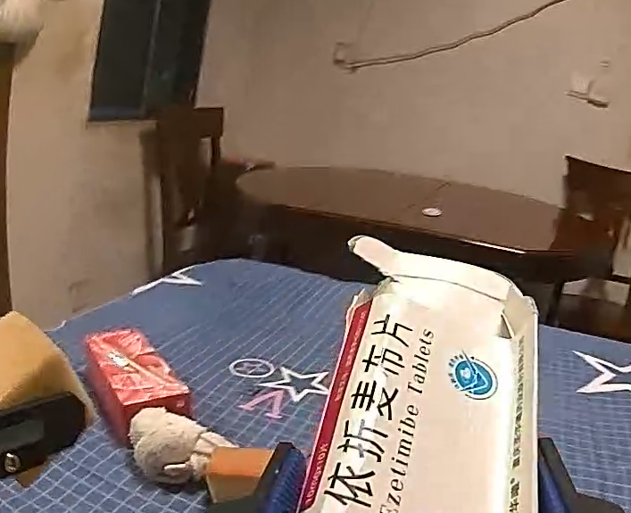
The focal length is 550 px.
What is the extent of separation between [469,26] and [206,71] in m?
1.164

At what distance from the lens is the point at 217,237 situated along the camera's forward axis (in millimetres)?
2168

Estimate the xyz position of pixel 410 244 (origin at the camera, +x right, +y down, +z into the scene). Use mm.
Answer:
(207, -28, 1175)

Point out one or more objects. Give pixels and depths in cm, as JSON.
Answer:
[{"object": "tan block", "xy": [237, 470], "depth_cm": 29.3}]

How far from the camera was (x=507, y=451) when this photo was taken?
0.105 meters

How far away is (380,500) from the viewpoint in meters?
0.094

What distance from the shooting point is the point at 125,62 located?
179.0cm

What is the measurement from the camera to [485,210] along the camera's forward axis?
1573 mm

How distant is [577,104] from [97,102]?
1.850m

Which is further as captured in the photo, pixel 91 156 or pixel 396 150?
pixel 396 150

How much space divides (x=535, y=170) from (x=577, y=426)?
191.5 centimetres

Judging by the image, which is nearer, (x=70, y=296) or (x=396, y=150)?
(x=70, y=296)

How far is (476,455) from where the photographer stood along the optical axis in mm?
104

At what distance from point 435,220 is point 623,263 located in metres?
1.280

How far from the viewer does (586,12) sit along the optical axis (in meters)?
1.932

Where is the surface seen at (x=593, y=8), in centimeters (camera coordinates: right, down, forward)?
(111.6, -108.9, 191.5)

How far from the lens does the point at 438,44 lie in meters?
2.156

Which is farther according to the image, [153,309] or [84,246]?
[84,246]
